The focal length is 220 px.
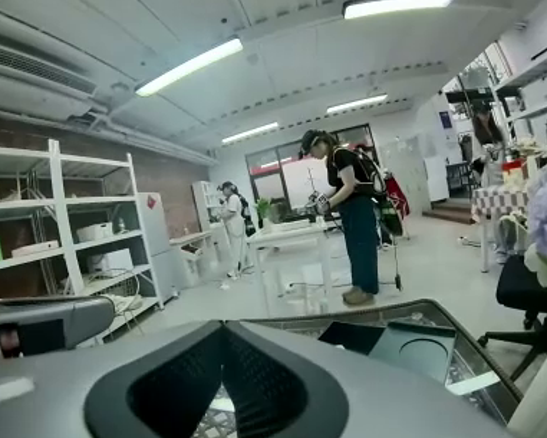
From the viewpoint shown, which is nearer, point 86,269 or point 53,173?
point 53,173

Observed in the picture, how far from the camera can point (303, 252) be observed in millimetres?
1820

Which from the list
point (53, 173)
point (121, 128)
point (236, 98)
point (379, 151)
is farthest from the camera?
point (379, 151)

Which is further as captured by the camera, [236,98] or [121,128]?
[236,98]

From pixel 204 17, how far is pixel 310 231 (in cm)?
224.4

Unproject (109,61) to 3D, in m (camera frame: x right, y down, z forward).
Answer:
(-1.685, -1.754, 1.594)

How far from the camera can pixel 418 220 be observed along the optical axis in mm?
4794

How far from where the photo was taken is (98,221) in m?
2.206

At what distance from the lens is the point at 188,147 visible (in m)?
4.731

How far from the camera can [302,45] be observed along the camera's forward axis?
2.446 m

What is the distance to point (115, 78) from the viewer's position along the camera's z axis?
188.7 cm

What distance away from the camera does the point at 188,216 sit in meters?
4.556

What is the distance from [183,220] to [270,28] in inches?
147.44

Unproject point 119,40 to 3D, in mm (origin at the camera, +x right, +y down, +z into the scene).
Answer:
(-1422, -1800, 1416)

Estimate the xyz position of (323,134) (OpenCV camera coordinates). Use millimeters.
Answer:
(434, -701, 1765)

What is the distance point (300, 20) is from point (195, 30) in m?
1.091

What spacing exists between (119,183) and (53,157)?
151.4 cm

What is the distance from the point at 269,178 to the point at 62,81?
181.88 inches

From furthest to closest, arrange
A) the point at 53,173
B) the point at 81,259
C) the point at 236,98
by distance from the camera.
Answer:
the point at 236,98 → the point at 81,259 → the point at 53,173

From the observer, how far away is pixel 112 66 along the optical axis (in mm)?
1696

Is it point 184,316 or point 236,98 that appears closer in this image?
point 184,316

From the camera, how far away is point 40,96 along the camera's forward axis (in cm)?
119.2

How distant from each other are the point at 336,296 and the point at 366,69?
3.778 meters
